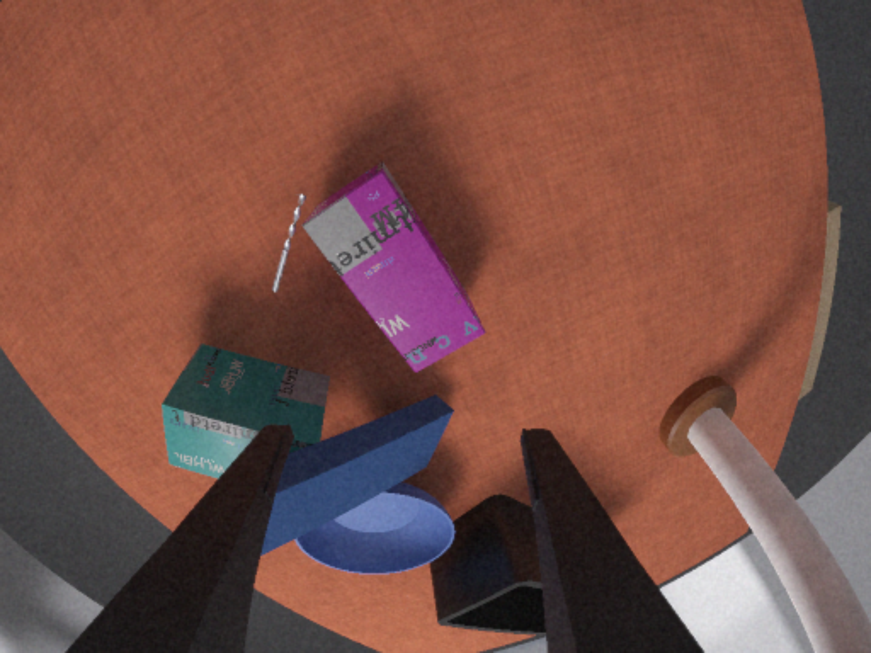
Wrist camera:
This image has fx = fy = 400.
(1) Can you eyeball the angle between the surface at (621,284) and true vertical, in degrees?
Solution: 90
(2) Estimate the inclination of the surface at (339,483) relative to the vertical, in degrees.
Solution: 49
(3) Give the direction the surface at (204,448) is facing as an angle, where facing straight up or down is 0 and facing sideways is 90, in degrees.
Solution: 0
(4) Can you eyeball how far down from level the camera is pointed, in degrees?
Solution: 61
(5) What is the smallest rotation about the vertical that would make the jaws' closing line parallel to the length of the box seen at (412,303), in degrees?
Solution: 60
